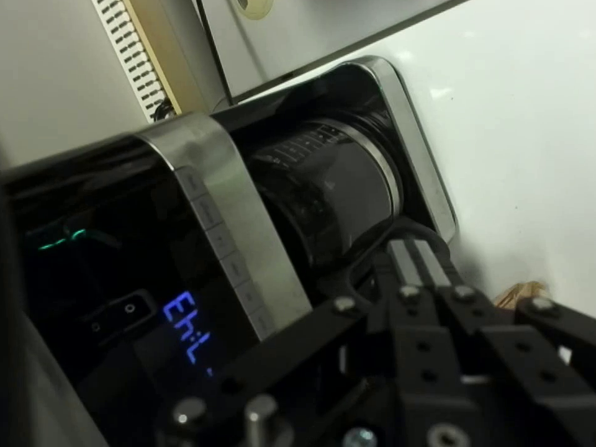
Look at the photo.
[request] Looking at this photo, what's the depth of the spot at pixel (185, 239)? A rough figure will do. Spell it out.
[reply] nine inches
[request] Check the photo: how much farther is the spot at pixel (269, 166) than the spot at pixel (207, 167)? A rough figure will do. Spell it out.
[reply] four inches
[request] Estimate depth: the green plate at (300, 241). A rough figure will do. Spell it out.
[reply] not in frame
